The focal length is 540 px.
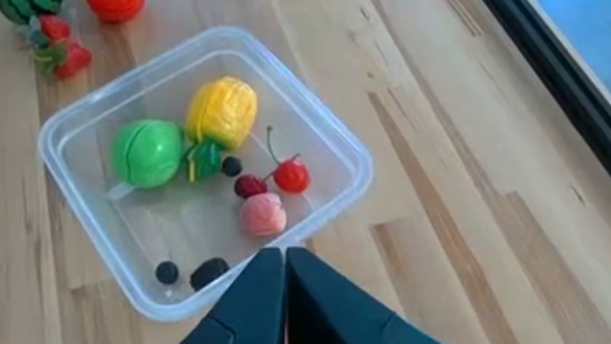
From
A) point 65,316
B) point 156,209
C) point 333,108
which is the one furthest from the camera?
point 333,108

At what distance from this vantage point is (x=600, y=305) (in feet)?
1.248

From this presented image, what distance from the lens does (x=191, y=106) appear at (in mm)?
397

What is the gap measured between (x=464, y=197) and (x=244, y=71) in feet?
0.657

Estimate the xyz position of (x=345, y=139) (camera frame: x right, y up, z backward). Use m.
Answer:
(0.029, 0.025, -0.429)

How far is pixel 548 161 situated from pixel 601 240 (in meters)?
0.067

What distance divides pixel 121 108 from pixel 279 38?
149 mm

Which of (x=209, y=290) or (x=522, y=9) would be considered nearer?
(x=209, y=290)

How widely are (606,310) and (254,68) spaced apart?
0.308 m

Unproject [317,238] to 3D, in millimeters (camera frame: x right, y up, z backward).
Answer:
(7, -47, -387)

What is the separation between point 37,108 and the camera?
424 millimetres

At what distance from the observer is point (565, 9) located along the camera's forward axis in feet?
5.353

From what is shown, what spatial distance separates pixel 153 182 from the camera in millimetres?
377

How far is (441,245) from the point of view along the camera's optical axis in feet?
1.287

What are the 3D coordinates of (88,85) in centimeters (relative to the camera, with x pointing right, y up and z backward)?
(-18.3, 7.4, -43.9)

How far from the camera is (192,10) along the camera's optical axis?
1.601 ft

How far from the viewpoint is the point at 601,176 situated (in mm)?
429

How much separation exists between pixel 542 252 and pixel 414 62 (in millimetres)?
181

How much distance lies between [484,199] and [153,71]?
0.918 ft

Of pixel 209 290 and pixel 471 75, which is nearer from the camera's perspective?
pixel 209 290

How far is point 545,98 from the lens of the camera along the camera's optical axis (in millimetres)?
463

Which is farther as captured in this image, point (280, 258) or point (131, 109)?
point (131, 109)

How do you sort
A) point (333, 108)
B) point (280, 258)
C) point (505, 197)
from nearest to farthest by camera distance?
point (280, 258)
point (505, 197)
point (333, 108)
